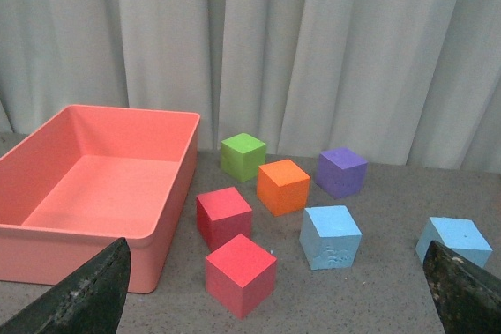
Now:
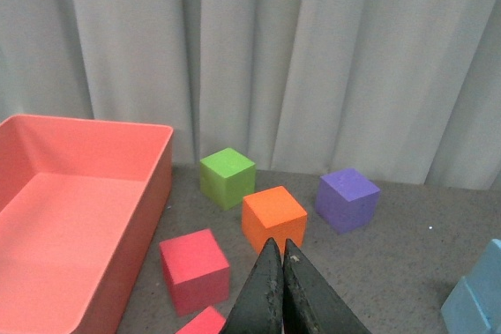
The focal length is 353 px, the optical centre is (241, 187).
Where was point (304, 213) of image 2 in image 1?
[308, 177]
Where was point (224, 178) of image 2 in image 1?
[242, 154]
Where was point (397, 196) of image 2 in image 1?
[383, 173]
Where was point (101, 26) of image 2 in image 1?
[142, 34]
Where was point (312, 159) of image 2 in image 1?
[312, 144]
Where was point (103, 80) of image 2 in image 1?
[140, 78]
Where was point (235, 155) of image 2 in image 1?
[249, 138]
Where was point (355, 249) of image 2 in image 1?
[349, 209]
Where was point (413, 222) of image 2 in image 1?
[396, 191]
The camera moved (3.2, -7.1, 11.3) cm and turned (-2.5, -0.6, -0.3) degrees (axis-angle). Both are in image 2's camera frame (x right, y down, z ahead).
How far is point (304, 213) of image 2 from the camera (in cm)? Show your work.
Match in image 1: (308, 177)
Lens distortion: small
Corrected for the turn = (308, 177) rotated by (2.5, 0.6, 0.3) degrees = (312, 162)
Parallax in y = 162 - 213 = -51 px
Pixels from centre = 162 - 187 = -25 px
Depth = (focal length × move down - pixels from centre × move ahead) / parallax = (353 × (-7.1) - (-25) × 11.3) / (-51) = (-2506.3 - (-282.5)) / (-51) = -2223.8 / (-51) = 43.6 cm
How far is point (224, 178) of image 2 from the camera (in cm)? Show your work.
Match in image 1: (242, 154)
Lens distortion: small
Corrected for the turn = (242, 154) rotated by (2.5, 0.6, 0.3) degrees = (246, 138)
Parallax in y = 138 - 178 = -40 px
Pixels from centre = 138 - 187 = -49 px
Depth = (focal length × move down - pixels from centre × move ahead) / parallax = (353 × (-7.1) - (-49) × 11.3) / (-40) = (-2506.3 - (-553.7)) / (-40) = -1952.6 / (-40) = 48.8 cm
